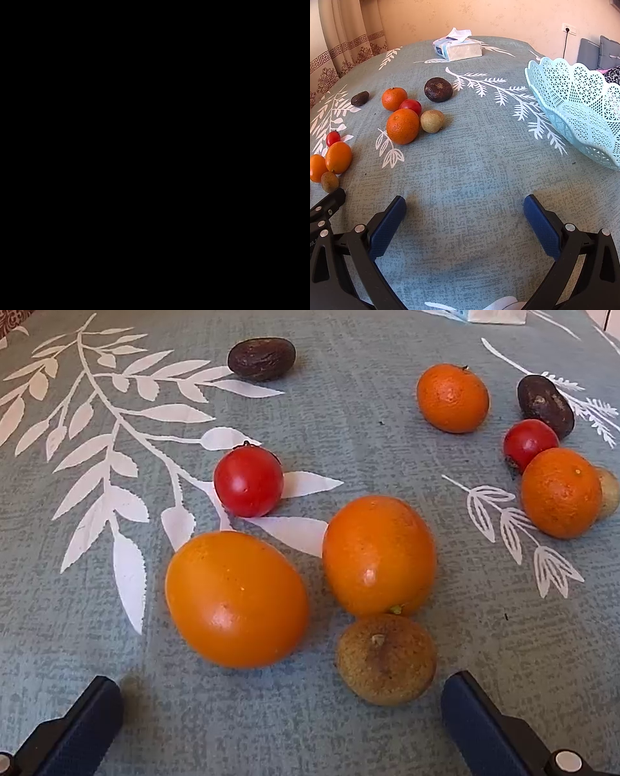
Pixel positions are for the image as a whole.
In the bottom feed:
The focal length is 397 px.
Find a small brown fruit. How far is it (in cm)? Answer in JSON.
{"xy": [385, 658], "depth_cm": 9.8}
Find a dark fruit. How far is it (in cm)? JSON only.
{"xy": [544, 405], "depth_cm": 17.1}
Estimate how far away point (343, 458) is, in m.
0.172
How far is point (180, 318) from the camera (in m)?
0.280
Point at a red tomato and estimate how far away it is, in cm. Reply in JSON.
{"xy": [248, 480], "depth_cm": 14.1}
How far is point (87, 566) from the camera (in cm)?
14.1
